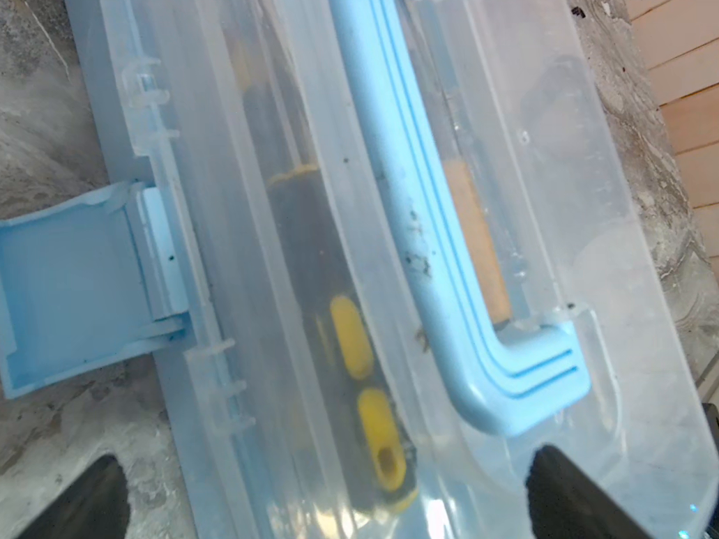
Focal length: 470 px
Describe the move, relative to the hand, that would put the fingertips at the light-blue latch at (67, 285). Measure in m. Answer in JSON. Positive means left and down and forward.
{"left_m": 0.077, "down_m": -0.005, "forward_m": 0.057}

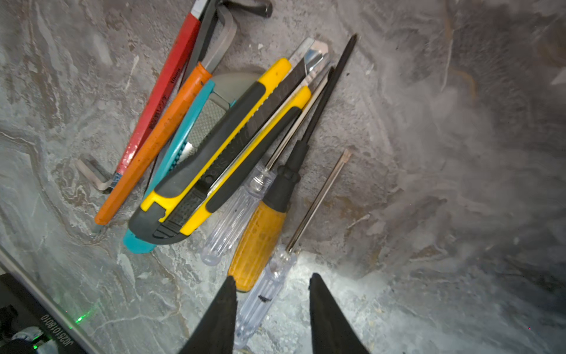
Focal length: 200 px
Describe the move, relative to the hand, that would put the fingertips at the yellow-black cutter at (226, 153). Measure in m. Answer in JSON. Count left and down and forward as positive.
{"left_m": 0.026, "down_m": -0.041, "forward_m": 0.058}

